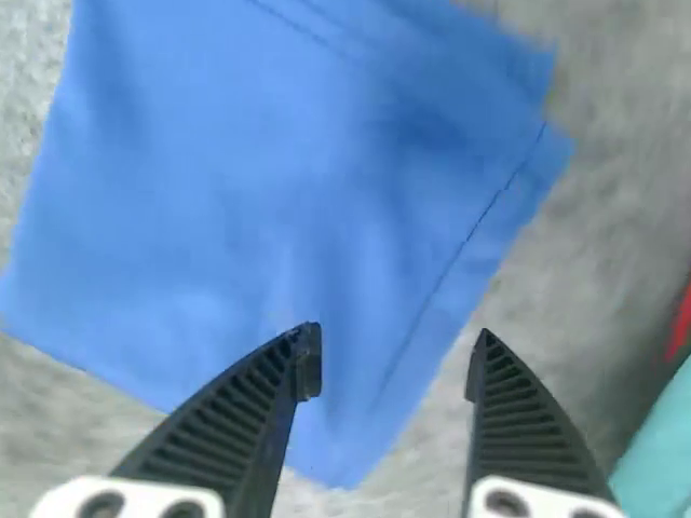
Prompt: How far off is the surface at (553, 82) from whoever took this picture? A rough figure will do.
Response: approximately 16 centimeters

Prompt: Estimate how far from the lens the surface at (392, 247) is. A rough figure will do.
Response: approximately 18 centimeters

Prompt: Say which is nearer to the lens: the surface at (362, 340) or the surface at (174, 30).
Response: the surface at (174, 30)

